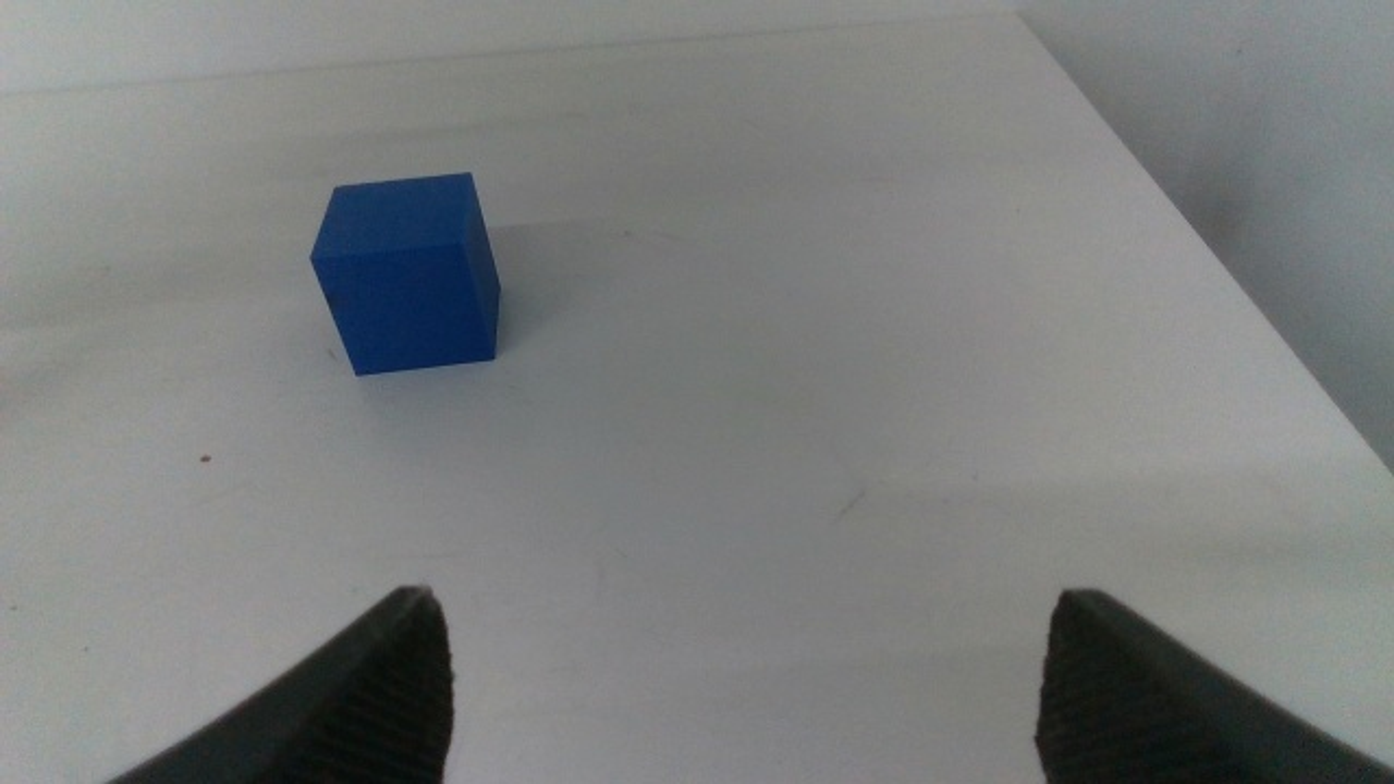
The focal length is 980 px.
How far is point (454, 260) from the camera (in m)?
0.341
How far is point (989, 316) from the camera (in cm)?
37.3
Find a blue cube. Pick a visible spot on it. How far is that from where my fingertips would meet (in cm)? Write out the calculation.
Where the fingertips would meet: pixel (752, 652), depth ≈ 11.9 cm
Blue cube: pixel (399, 258), depth ≈ 33.8 cm
Ahead = object depth − fingertip depth = 33.8 − 11.9 = 21.9 cm
Right of the fingertips ≈ -10.8 cm
Down from the fingertips ≈ -7.7 cm
Distance = √(ahead² + right² + down²) = √(21.9² + (-10.8)² + (-7.7)²) = 25.6 cm
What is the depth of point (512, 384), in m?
0.360
